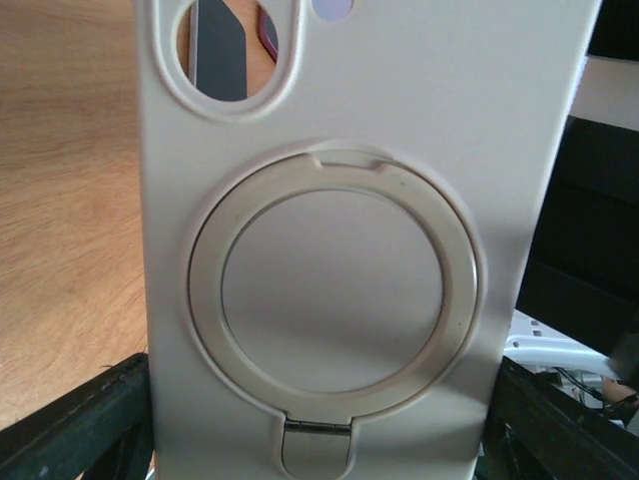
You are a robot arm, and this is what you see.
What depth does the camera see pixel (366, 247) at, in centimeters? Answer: 7.5 cm
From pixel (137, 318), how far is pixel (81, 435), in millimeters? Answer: 165 mm
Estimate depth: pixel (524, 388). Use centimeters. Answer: 7.8 cm
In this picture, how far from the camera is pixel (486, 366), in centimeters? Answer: 8.3 cm
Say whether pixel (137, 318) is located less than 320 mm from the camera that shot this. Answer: Yep
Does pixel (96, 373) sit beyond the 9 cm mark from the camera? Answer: Yep
